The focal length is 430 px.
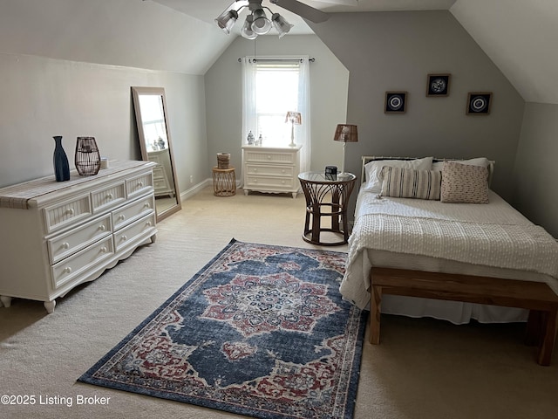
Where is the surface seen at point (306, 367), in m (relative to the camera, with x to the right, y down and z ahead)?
(0.16, 0.91, 2.50)

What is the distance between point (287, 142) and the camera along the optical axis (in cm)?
655

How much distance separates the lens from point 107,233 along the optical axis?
3619mm

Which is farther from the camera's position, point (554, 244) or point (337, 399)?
point (554, 244)

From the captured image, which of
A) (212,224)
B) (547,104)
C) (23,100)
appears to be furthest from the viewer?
(212,224)

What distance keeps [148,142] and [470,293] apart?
3.81 metres

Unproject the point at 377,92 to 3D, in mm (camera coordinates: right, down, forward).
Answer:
(1055, -1250, 4609)

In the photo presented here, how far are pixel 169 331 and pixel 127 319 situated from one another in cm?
37

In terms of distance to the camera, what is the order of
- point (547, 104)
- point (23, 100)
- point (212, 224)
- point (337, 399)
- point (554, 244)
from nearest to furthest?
point (337, 399), point (554, 244), point (23, 100), point (547, 104), point (212, 224)

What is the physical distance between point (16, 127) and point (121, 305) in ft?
5.14

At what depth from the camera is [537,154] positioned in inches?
160

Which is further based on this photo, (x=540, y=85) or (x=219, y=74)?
(x=219, y=74)

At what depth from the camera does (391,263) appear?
290cm

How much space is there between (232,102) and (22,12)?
3.87 metres

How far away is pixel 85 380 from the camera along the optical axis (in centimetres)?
235

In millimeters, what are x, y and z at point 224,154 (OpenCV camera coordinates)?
(-789, -789, 6262)

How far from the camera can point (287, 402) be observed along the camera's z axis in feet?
7.26

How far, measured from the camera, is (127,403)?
2201mm

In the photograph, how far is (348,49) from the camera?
4516 millimetres

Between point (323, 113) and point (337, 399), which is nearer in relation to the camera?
point (337, 399)

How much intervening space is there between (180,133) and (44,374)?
13.4 ft

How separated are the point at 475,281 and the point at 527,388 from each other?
647mm

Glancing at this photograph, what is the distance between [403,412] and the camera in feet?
7.11
